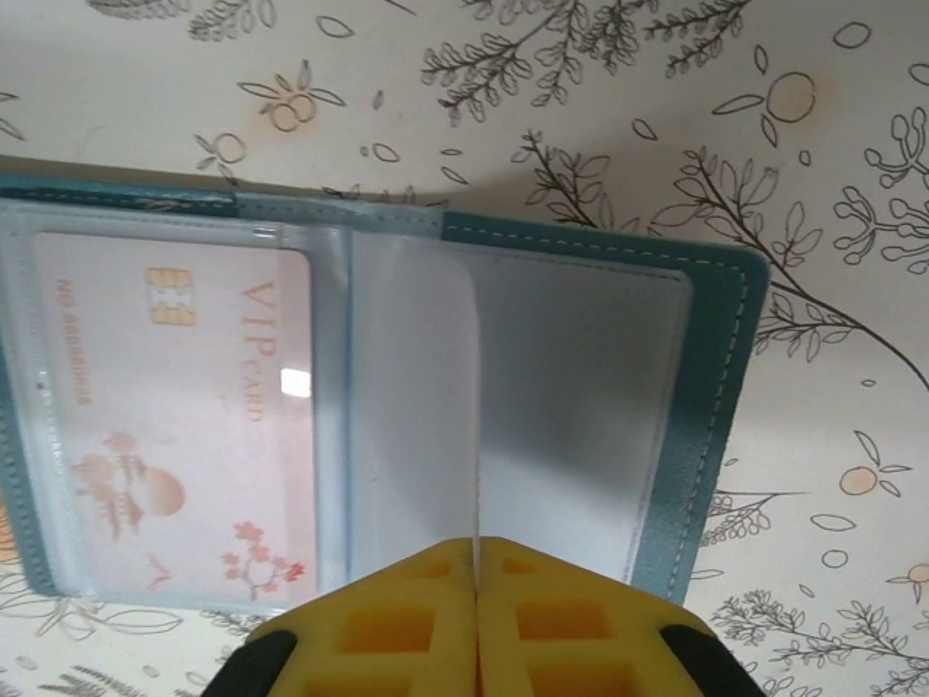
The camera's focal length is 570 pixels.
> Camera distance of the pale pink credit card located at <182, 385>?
12 cm or so.
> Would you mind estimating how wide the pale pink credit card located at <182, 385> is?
roughly 6 cm
